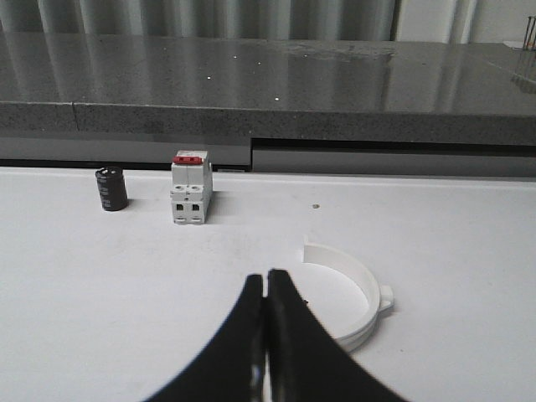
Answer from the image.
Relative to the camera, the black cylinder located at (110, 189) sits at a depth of 0.476 m.
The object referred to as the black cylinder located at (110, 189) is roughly 0.053 m long.
